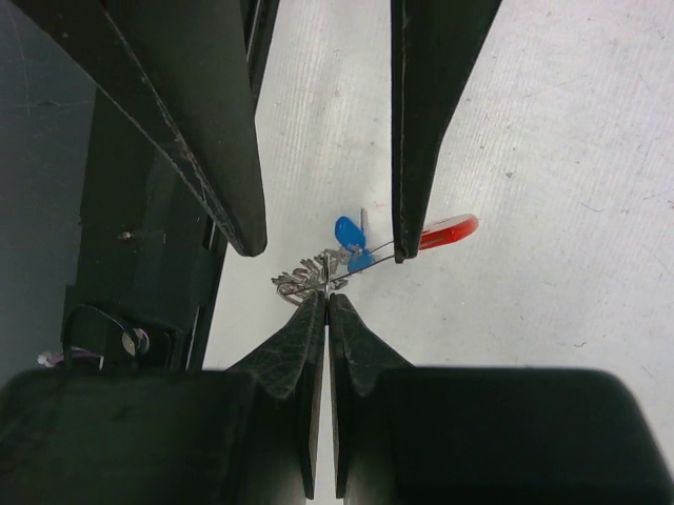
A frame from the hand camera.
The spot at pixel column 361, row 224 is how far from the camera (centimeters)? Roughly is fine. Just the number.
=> 36
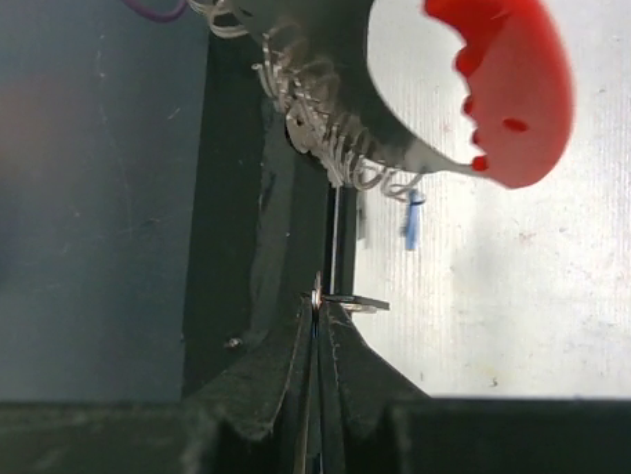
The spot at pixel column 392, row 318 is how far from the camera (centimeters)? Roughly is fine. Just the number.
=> 40
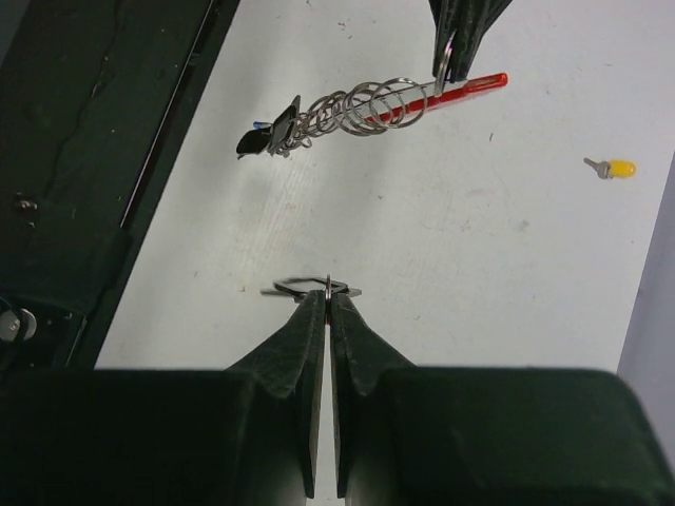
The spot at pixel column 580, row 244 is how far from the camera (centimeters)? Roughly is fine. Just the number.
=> 61
